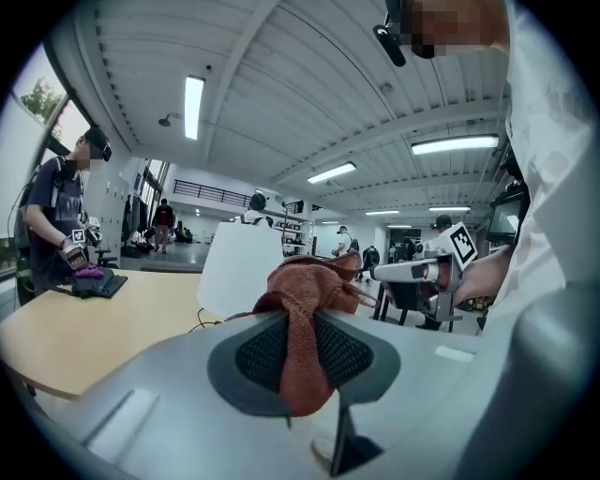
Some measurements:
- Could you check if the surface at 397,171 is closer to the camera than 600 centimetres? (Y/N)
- Y.
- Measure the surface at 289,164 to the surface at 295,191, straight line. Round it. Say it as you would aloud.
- One hundred thirty-three centimetres.
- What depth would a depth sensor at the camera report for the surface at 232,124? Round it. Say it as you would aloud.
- One hundred eighty-four centimetres.
